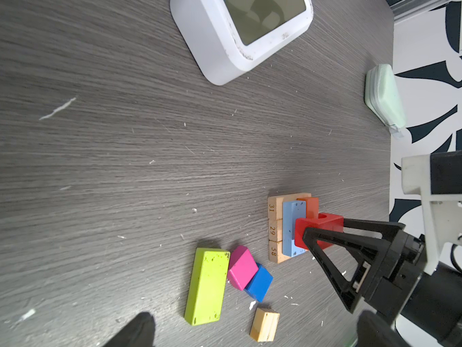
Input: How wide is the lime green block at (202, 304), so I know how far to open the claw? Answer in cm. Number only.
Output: 3.3
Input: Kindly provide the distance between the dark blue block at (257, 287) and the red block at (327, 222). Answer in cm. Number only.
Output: 10.1
